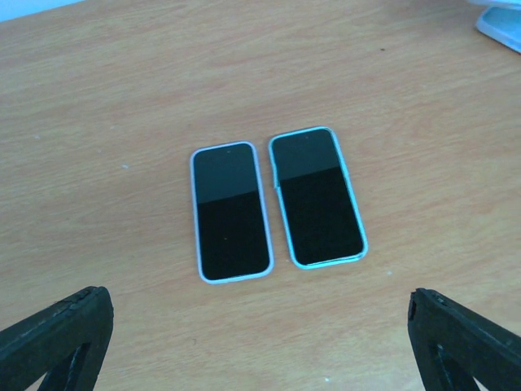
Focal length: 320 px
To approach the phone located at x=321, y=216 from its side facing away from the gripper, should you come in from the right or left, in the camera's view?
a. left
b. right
b
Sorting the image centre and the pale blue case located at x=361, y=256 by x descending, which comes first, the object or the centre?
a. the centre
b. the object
b
